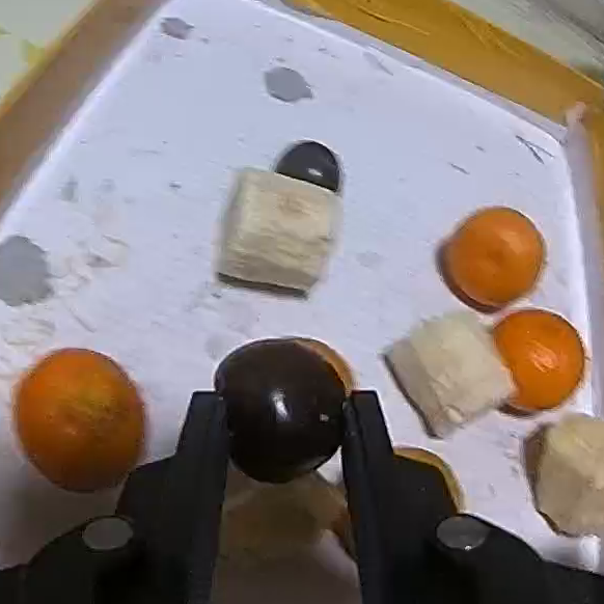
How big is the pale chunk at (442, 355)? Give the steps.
True size ≈ 3.2 cm
Endpoints: (424, 322), (477, 415)
Apparent size = √((477 - 424)² + (415 - 322)²) = 107 px
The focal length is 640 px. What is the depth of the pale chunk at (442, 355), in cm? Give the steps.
Depth = focal length · true size / apparent size = 640 · 3.2 / 107 = 19.1 cm
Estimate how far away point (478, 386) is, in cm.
17.7
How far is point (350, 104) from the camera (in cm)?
28.0
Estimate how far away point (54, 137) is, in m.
0.211
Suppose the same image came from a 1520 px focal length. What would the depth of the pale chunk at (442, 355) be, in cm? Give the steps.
Depth = focal length · true size / apparent size = 1520 · 3.2 / 107 = 45.5 cm
